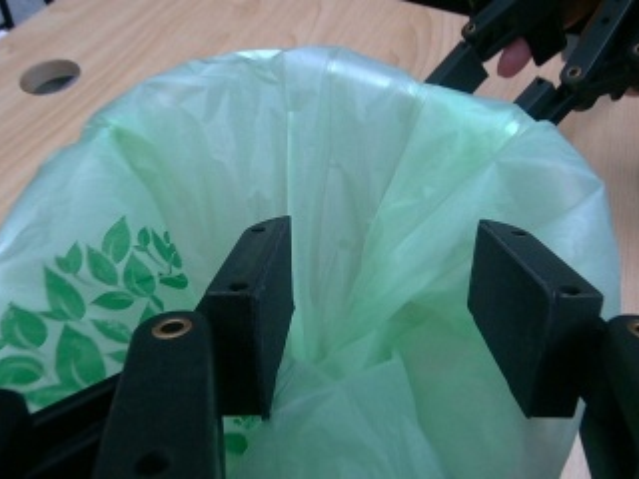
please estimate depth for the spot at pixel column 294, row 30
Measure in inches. 16.6
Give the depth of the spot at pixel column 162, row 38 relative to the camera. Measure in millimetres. 416
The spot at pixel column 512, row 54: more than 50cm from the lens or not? Nope.
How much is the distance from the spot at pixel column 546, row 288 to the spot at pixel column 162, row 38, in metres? 0.440
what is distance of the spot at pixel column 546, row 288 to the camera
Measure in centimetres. 7.1
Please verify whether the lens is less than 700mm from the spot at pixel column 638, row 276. Yep.
